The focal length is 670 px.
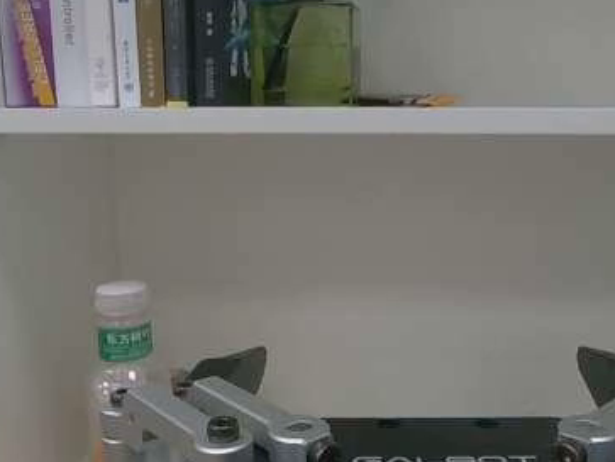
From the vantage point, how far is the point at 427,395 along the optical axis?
745 millimetres

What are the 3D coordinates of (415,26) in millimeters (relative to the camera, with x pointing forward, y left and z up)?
(676, -113, 213)

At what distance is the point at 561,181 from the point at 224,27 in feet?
1.250

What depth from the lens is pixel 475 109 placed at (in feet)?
1.453

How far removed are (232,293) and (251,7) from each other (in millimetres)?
325

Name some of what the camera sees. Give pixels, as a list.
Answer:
- small bottle (121,385)

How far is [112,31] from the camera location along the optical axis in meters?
0.537

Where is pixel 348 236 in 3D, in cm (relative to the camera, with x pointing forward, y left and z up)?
(72.9, -4.6, -0.5)

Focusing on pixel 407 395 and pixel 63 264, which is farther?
pixel 407 395

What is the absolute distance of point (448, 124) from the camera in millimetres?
448

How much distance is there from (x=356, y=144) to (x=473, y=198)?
0.451ft

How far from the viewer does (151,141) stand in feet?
2.432

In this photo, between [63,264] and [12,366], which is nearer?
[12,366]

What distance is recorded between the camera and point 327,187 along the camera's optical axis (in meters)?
0.723

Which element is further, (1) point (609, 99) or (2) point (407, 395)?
(2) point (407, 395)

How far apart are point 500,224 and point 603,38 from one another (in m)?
0.220

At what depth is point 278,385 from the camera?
77.2cm

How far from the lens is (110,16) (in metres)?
0.535
